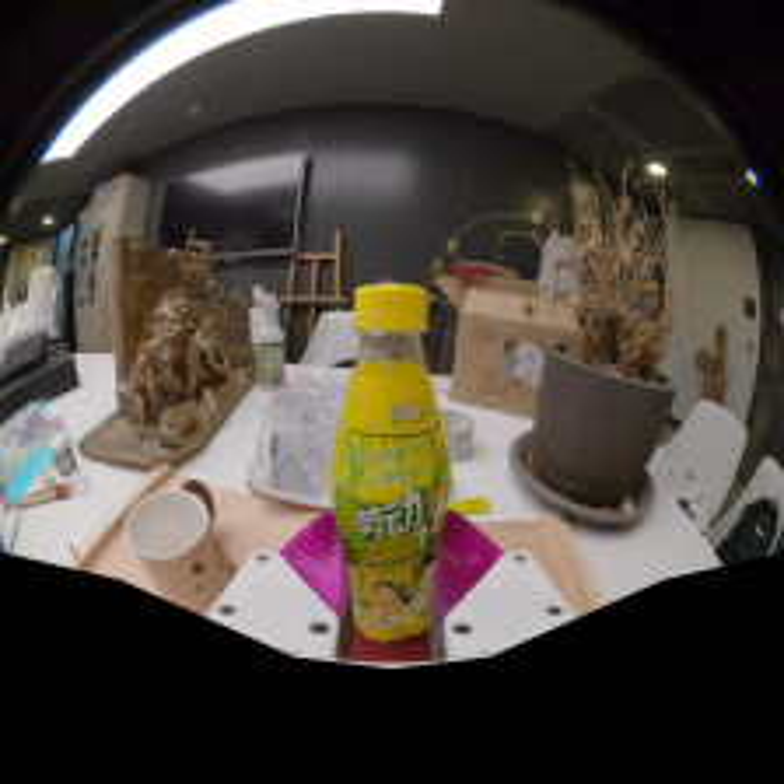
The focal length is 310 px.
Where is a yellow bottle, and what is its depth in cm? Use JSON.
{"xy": [390, 477], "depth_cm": 10.8}
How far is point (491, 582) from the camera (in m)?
0.082
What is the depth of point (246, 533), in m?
0.293
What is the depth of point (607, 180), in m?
2.025
